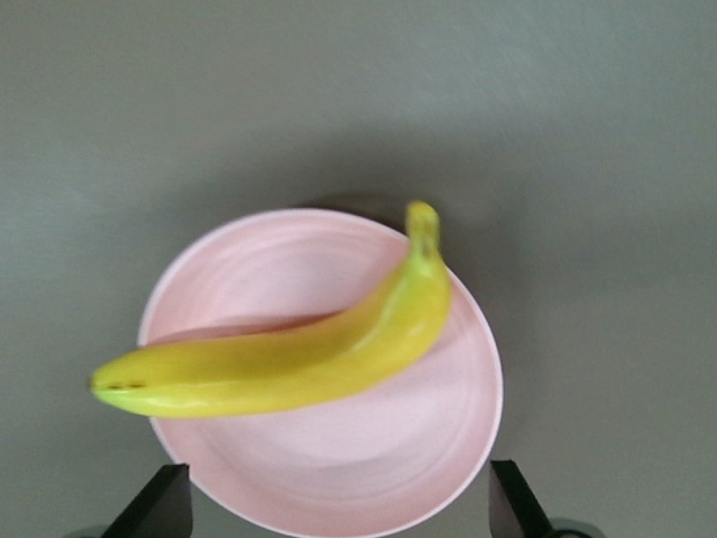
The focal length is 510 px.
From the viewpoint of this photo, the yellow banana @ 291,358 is 25.7 centimetres away.
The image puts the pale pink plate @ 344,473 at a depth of 30.8 centimetres.
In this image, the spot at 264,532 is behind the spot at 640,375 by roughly 6.6 centimetres.
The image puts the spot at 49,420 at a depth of 34.1 centimetres.
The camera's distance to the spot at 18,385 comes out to 33.6 centimetres.
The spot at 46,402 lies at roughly 33.7 centimetres from the camera.
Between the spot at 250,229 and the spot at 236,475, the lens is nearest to the spot at 250,229.
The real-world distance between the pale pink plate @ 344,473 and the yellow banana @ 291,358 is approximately 10.0 centimetres.
